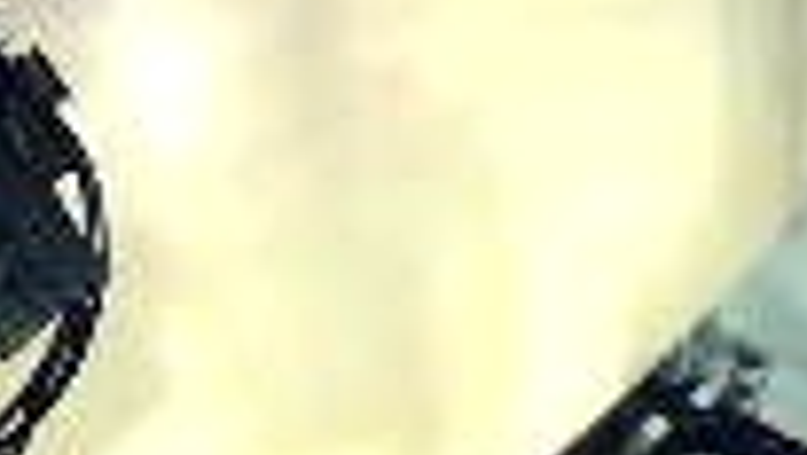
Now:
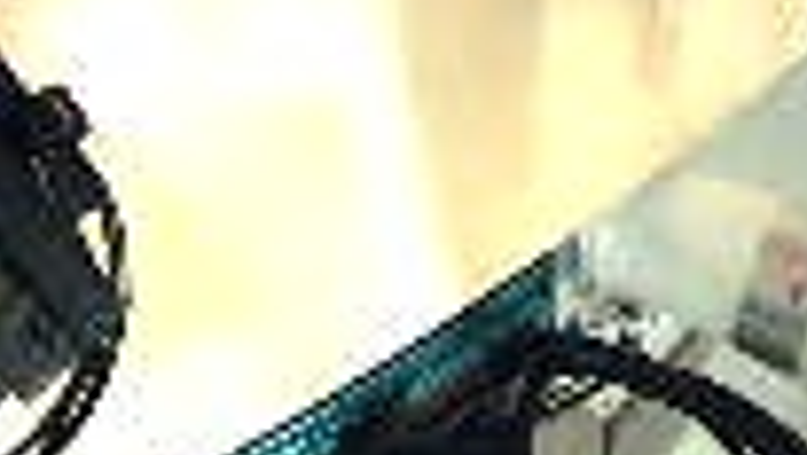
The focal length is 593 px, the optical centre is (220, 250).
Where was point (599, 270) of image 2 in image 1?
[724, 318]
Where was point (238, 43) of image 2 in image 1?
[476, 92]
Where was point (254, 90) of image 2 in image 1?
[486, 156]
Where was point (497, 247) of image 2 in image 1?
[670, 318]
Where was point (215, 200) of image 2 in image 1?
[426, 303]
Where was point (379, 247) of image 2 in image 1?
[576, 336]
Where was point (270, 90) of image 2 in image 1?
[502, 155]
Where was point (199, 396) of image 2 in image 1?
out of view
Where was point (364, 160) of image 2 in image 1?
[579, 237]
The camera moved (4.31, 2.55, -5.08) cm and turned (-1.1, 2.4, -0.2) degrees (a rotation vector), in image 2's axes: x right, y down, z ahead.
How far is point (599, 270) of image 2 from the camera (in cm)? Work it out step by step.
In image 1: (724, 318)
Lens distortion: too large to triangulate
Depth: about 35.5 cm
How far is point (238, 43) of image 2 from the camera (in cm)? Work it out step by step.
In image 1: (476, 92)
Lens distortion: too large to triangulate
Depth: about 16.8 cm
